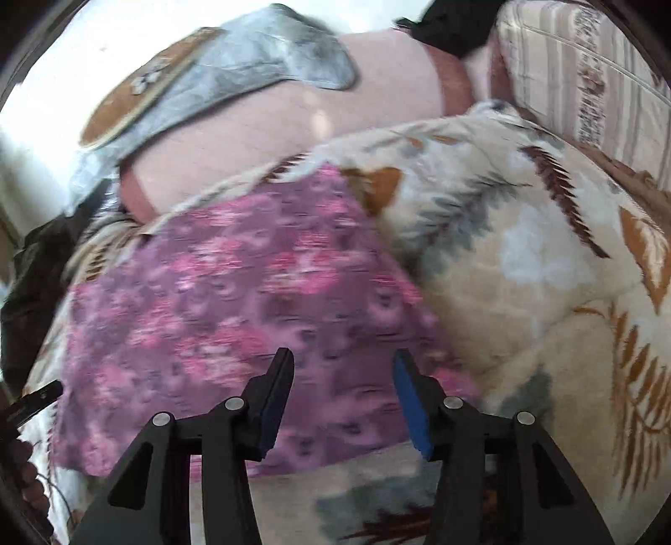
- Please tell me whether the spot at (544,159) or the spot at (453,316) is farther from the camera.
- The spot at (544,159)
- Check whether the distance from the camera to the spot at (164,407) exceeds 30 cm. True or false?
- False
- How far are the spot at (453,316) and the spot at (544,159) from each other, in centimeters? No need to be exact.
- About 28 cm
- Find the distance between the spot at (537,190) and the spot at (404,491). Use centimeters. No need to be exact.
- About 28 cm
- what is distance of the spot at (452,218) to the camera
Use centimeters. No need to be exact.
- About 20 cm
- From this vantage point, how far off is the spot at (237,125), in centimeters? No need to be exact.
- About 36 cm
